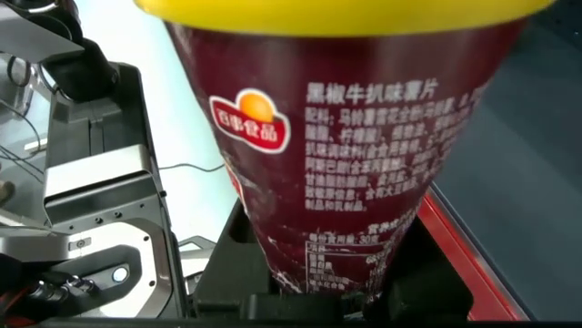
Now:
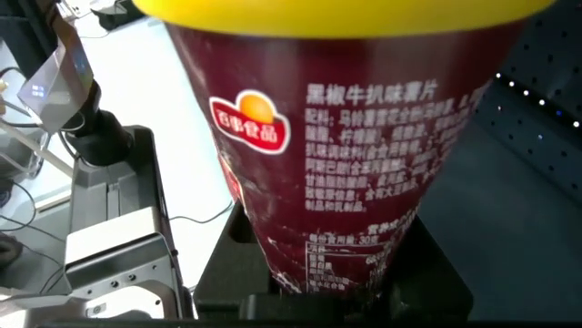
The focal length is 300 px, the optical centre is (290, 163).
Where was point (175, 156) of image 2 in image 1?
[177, 106]
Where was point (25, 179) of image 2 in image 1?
[11, 119]
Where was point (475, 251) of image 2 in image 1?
[553, 135]
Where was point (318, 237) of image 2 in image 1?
on the gripper
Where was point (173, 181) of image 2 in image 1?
[175, 131]
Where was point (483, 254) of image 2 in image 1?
[560, 137]
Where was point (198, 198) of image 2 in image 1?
[202, 148]
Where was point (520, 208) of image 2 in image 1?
out of view
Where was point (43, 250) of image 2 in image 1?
[34, 192]
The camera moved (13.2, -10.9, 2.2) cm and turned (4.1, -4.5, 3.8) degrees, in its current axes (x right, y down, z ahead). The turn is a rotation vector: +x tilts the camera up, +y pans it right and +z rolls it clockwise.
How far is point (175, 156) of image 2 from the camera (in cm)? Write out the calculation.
In image 1: (177, 106)
Lens distortion: small
Without the rotation = (177, 106) rotated by (-4.1, 4.5, -3.8) degrees = (201, 136)
Parallax in x = 201 − 175 = 26 px
Pixels from centre = 201 − 290 = -89 px
Depth = (focal length × move right − pixels from centre × move ahead) / parallax = (300 × 13.2 − (-89) × 2.2) / 26 = (3960 − (-195.8)) / 26 = 4155.8 / 26 = 159.8 cm
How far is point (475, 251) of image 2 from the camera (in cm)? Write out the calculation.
In image 1: (553, 135)
Lens distortion: small
Without the rotation = (553, 135) rotated by (-4.1, 4.5, -3.8) degrees = (594, 136)
Parallax in x = 594 − 475 = 119 px
Pixels from centre = 594 − 290 = 304 px
Depth = (focal length × move right − pixels from centre × move ahead) / parallax = (300 × 13.2 − 304 × 2.2) / 119 = (3960 − 668.8) / 119 = 3291.2 / 119 = 27.7 cm
